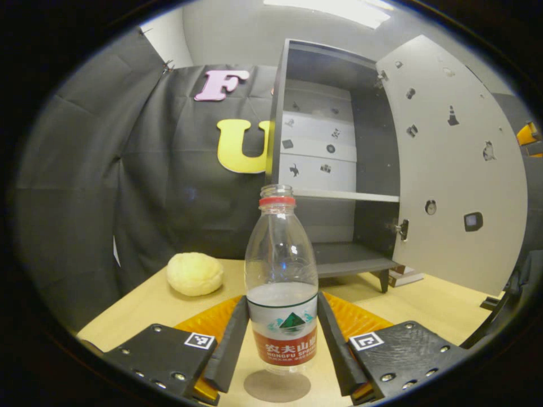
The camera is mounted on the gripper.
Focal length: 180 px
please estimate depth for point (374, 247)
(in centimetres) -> 49.1 centimetres.
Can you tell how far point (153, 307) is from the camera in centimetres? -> 31.4 centimetres.
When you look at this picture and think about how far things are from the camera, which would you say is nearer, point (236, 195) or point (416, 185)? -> Point (416, 185).
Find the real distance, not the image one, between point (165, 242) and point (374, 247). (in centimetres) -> 84.5 centimetres.
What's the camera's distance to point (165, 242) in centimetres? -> 71.0 centimetres.
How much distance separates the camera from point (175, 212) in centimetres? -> 70.8 centimetres.
